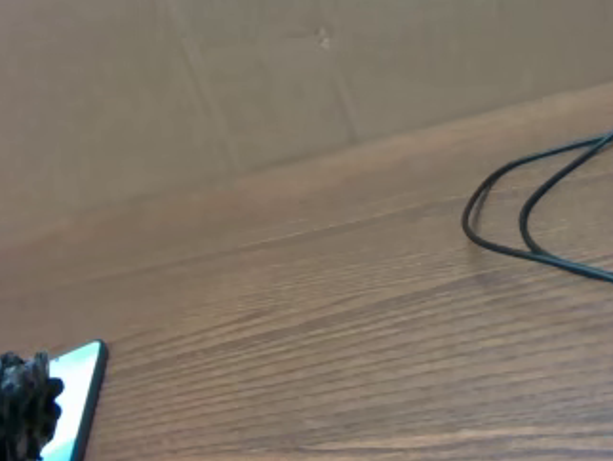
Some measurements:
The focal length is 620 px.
Q1. How far forward until the jaws are level with the phone located at x=79, y=366? Measure in m.
A1. ~0.275 meters

Q2. does the gripper need to shift left to line up with the phone located at x=79, y=366
True or false?
A2. True

